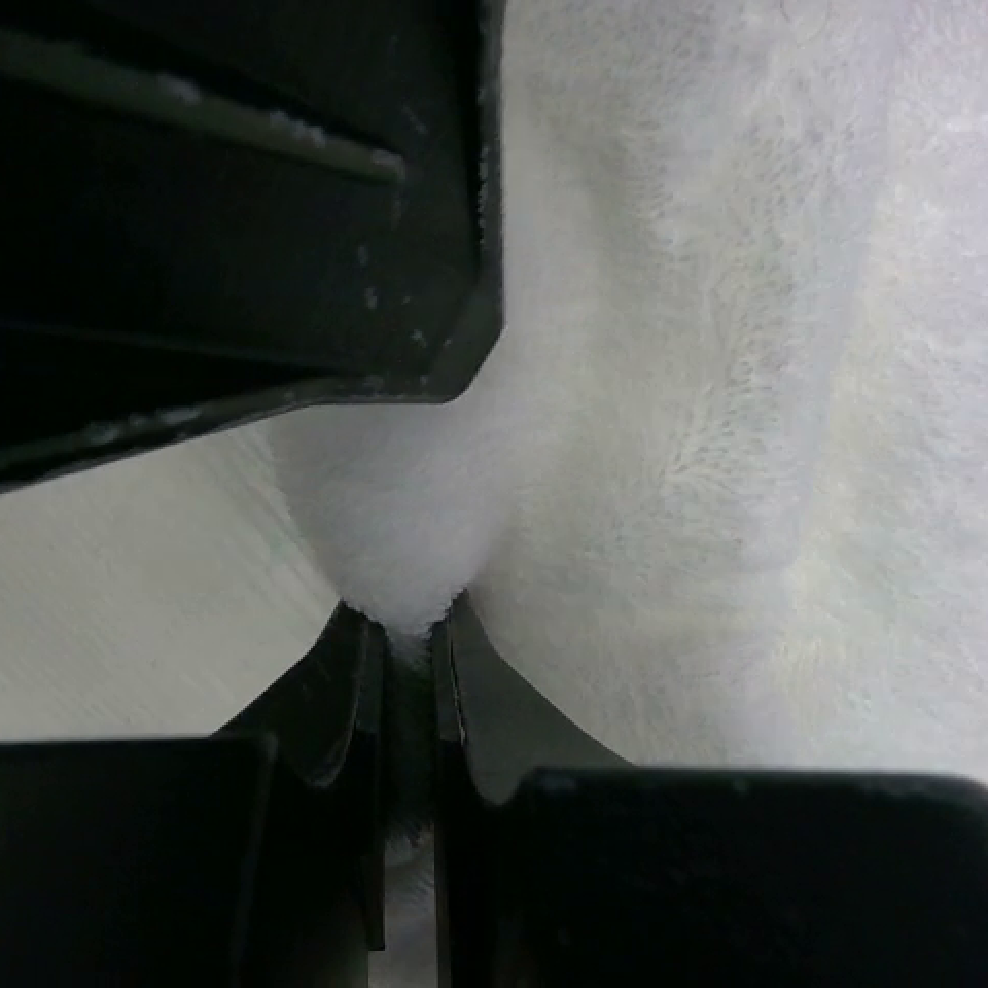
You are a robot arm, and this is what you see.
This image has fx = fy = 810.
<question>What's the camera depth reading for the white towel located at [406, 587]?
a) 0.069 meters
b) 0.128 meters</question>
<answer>b)</answer>
